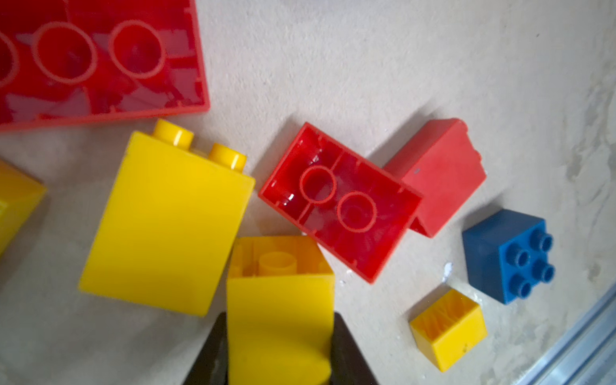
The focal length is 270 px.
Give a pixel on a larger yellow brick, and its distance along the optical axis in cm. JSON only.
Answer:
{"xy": [168, 215], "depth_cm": 6.4}

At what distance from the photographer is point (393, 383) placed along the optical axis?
0.494 feet

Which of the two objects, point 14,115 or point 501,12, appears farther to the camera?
point 501,12

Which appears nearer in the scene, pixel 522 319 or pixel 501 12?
pixel 501 12

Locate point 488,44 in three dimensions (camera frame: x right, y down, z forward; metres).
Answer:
(0.086, -0.067, 0.132)

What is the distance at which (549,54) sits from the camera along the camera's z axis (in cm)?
14.9

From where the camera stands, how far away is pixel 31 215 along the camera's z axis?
0.251 feet

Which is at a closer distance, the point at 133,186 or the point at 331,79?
the point at 133,186

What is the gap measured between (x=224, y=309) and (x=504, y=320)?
16.9cm

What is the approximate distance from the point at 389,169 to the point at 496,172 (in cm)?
7.3

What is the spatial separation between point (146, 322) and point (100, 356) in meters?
0.02

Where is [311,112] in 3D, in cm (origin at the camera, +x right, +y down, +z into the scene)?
(0.1, -3.0, 10.4)

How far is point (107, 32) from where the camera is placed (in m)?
0.07

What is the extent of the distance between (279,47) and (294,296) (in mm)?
80

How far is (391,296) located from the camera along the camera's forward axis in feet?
0.46

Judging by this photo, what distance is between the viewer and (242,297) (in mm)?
72

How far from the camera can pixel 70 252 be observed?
8.3 cm

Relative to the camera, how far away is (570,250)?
18.8 cm
